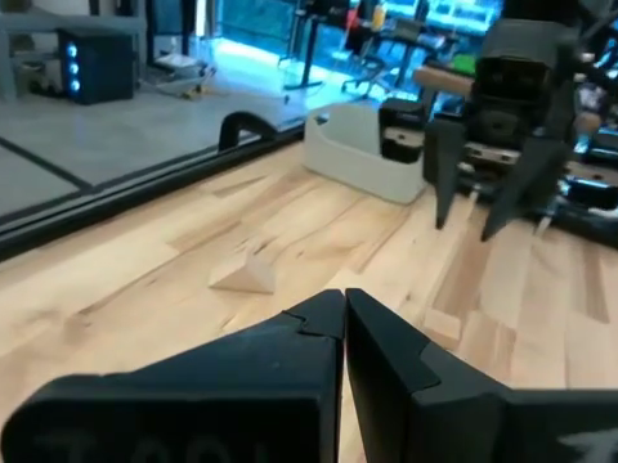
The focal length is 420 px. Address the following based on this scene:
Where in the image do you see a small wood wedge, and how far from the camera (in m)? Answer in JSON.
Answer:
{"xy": [250, 273], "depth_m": 0.365}

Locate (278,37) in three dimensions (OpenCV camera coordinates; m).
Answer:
(-0.316, -2.015, 4.346)

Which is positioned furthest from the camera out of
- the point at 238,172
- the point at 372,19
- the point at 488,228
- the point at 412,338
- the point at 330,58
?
the point at 330,58

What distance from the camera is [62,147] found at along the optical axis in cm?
241.2

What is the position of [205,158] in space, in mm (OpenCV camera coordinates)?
(-142, -99, 570)

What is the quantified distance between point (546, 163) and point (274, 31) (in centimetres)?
456.1

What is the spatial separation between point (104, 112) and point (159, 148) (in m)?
0.743

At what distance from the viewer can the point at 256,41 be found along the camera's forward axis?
447.7 centimetres

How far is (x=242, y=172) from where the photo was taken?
0.588m

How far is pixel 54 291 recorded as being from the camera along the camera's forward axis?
32.8 cm

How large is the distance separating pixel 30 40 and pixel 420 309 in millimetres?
3651

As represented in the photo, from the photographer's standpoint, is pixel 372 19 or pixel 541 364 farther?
pixel 372 19

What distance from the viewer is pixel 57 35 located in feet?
9.408

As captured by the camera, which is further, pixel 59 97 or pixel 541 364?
pixel 59 97

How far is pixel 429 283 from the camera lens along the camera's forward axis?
439 mm

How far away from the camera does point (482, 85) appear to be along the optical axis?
30.3 centimetres

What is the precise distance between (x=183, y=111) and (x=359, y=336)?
11.548 feet

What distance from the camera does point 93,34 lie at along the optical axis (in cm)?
290.1
